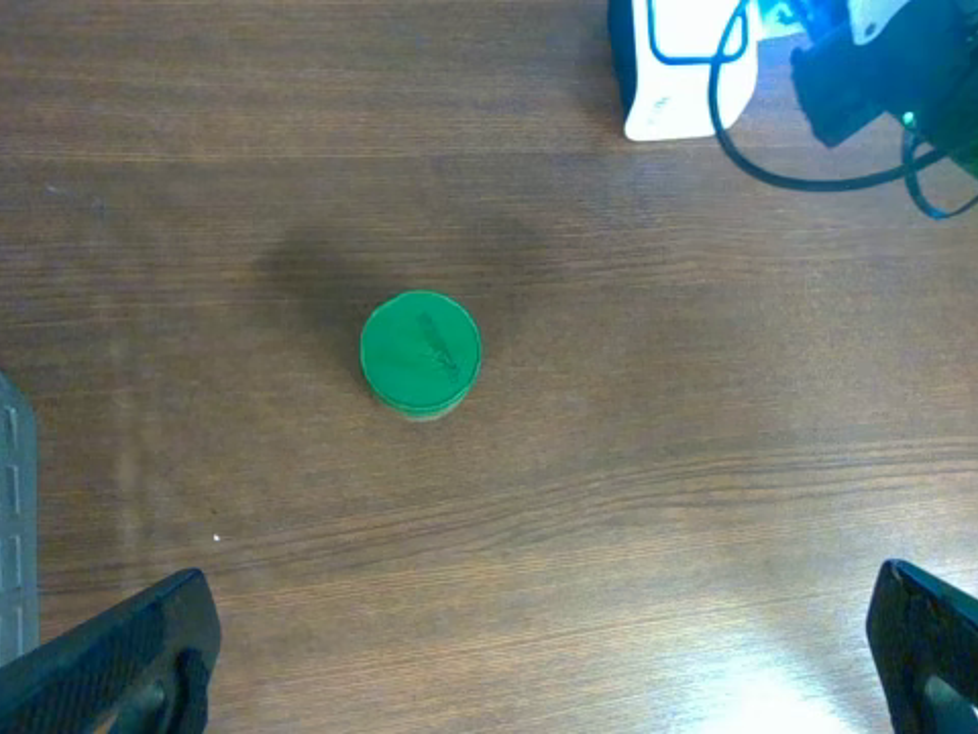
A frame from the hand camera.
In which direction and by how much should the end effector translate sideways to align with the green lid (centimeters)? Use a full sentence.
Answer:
Laterally, the green lid lies away from the gripper tips by 6.9 centimeters to the left.
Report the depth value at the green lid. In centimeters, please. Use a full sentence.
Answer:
From the viewpoint of this photo, the green lid is 36.3 centimeters away.
